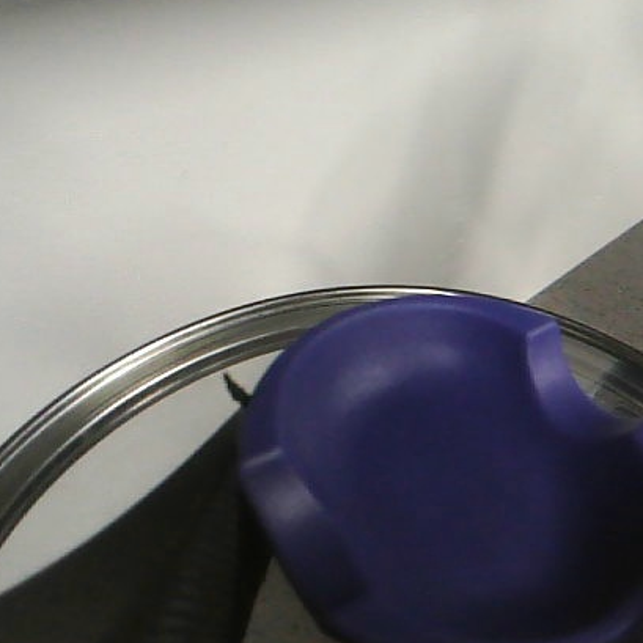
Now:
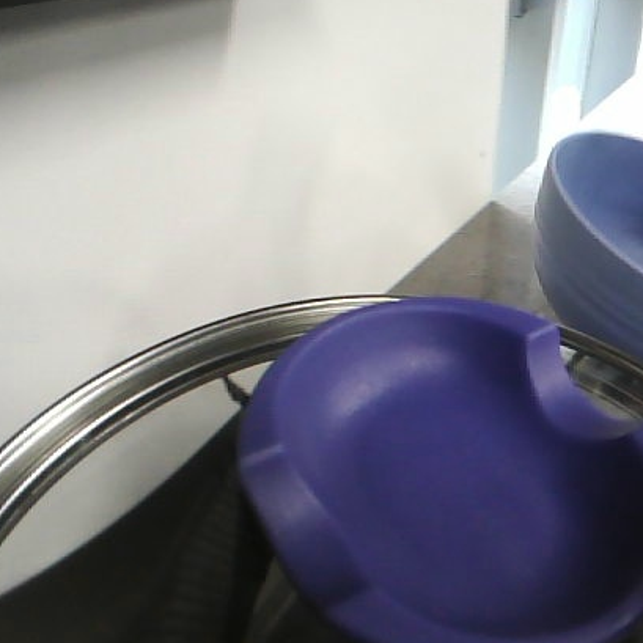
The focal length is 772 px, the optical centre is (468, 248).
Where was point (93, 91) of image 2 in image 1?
out of view
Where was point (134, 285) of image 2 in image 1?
[468, 155]
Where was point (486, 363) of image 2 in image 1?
moved
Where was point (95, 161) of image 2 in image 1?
[461, 32]
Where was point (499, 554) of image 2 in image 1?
moved
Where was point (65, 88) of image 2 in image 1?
out of view
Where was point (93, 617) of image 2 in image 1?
on the gripper
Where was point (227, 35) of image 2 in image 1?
out of view
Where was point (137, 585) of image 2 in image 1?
on the gripper
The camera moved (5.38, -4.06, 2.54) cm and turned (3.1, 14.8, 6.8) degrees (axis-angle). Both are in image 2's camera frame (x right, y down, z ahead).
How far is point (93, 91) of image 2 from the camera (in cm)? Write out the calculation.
Match in image 1: out of view, so can't triangulate
Depth ≈ 34.1 cm
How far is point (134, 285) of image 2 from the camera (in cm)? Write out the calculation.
Match in image 1: (468, 155)
Lens distortion: small
With the camera's turn undone = (468, 155) rotated by (-3.1, -14.8, -6.8) degrees = (256, 208)
Parallax in x = 256 − 134 = 122 px
Pixels from centre = 256 − 468 = -212 px
Depth = (focal length × move right − pixels from centre × move ahead) ÷ parallax = (772 × 5.38 − (-212) × 2.54) ÷ 122 = (4153.36 − (-538.48)) ÷ 122 = 4691.84 ÷ 122 = 38.5 cm
